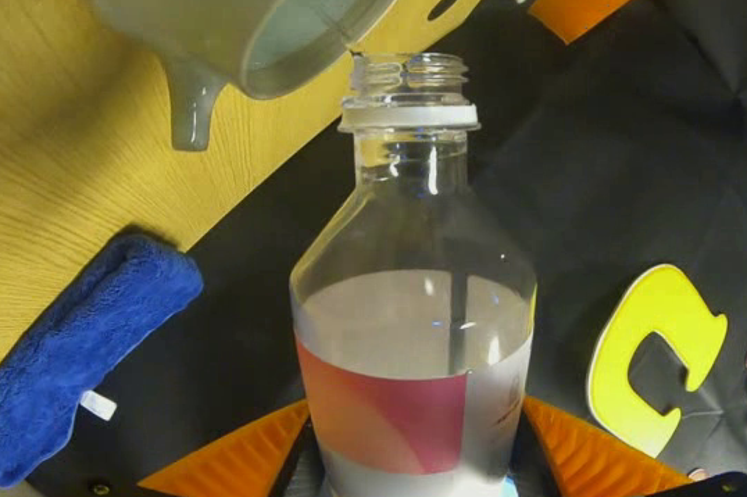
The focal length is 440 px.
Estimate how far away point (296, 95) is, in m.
0.351
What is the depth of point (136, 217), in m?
0.276
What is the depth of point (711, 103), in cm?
54.0
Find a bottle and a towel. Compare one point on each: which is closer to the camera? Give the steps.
Bottle: at (413, 274), depth ≈ 8.0 cm
Towel: at (135, 288), depth ≈ 28.1 cm
Depths: 8.0 < 28.1
Answer: bottle
